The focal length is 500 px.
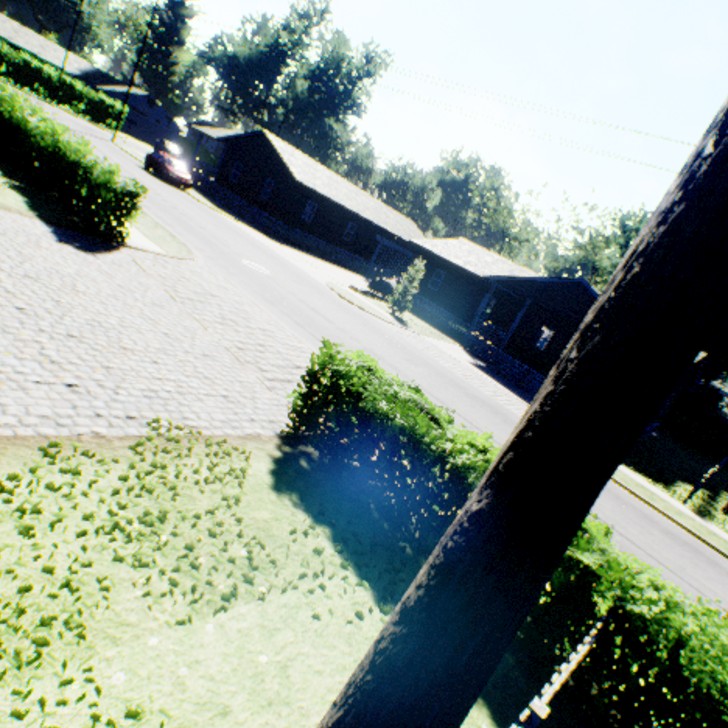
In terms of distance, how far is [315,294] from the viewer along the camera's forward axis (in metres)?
23.5

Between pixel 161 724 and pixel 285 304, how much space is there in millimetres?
15791

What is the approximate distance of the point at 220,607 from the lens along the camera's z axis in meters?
4.69

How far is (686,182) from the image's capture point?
7.16 feet

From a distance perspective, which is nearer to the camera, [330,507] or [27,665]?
[27,665]

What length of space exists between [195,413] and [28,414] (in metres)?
2.28

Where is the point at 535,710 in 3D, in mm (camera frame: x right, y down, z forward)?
(1260, 2530, 3420)

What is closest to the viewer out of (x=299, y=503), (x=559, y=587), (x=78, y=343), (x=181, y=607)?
(x=181, y=607)

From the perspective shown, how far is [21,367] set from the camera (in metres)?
7.12

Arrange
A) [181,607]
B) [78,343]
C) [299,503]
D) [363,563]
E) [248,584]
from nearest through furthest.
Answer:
[181,607]
[248,584]
[363,563]
[299,503]
[78,343]

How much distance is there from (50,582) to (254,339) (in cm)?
889

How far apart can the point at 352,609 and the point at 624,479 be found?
1566 centimetres

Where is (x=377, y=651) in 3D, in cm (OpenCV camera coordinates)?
(9, 180, 302)

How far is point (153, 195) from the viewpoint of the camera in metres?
28.5

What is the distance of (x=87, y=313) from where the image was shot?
9822 millimetres

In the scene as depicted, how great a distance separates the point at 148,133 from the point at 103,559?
7906 cm

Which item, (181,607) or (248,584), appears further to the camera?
(248,584)

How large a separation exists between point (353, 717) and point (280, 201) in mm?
40780

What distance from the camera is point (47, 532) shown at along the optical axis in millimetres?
4702

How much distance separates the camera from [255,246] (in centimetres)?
2893

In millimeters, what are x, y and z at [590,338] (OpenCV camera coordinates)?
(1127, -125, 2399)

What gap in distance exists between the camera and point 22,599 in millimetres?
4056

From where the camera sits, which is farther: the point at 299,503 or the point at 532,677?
the point at 299,503
